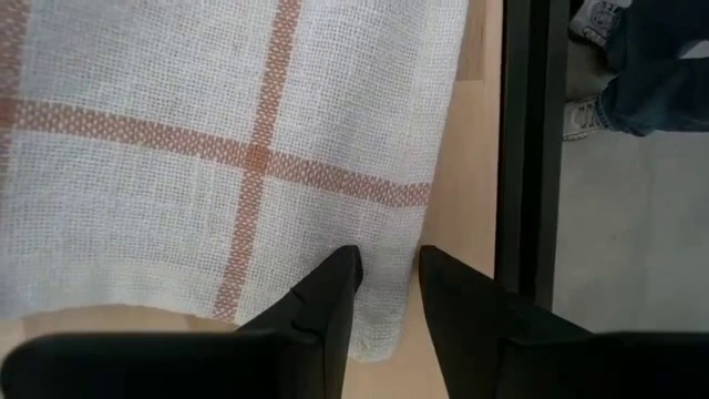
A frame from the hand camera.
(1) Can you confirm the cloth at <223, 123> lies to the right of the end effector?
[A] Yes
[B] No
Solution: B
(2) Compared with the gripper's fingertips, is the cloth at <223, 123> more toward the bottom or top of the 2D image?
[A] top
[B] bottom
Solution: A
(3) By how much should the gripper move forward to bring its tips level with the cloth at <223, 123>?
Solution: 0.6 cm
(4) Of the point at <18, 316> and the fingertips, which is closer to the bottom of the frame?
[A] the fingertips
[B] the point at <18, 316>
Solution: B
